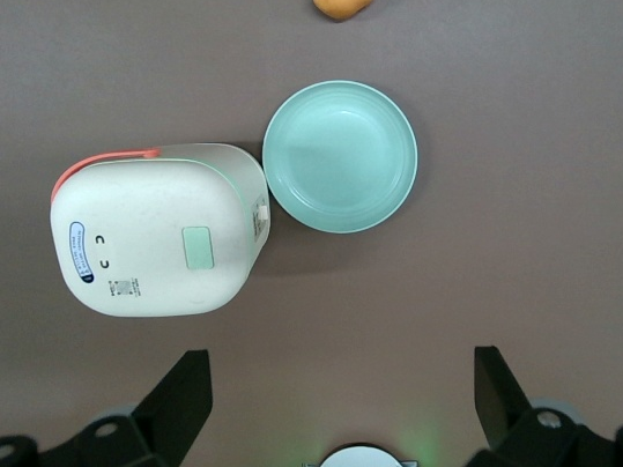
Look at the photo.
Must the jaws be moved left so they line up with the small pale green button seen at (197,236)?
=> Yes
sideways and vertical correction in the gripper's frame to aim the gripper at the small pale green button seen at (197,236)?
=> Left: 162 mm / down: 25 mm
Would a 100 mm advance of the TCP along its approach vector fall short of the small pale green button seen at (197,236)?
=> Yes
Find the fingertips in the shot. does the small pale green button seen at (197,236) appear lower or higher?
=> Higher
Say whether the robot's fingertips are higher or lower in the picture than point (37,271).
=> Lower
